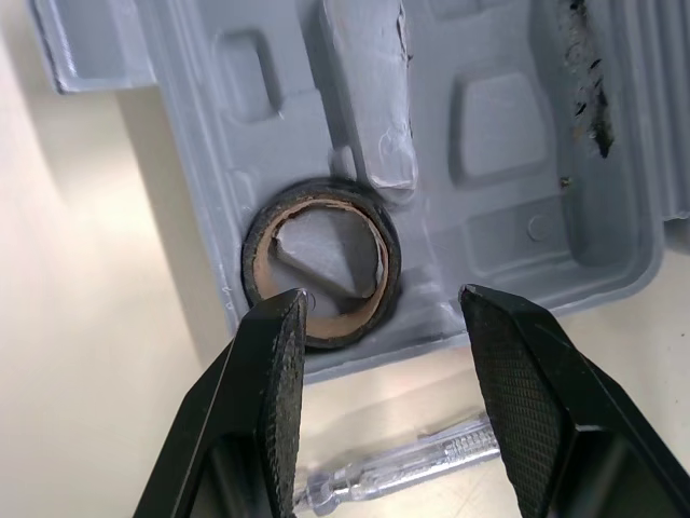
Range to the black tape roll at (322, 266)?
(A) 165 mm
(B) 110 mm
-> (B) 110 mm
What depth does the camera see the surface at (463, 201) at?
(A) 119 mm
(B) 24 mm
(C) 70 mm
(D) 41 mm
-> (A) 119 mm
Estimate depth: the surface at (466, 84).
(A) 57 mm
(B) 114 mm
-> (B) 114 mm
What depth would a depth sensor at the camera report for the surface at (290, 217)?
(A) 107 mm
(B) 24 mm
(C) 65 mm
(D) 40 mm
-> (A) 107 mm
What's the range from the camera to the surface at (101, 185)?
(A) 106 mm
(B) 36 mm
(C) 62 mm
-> (A) 106 mm
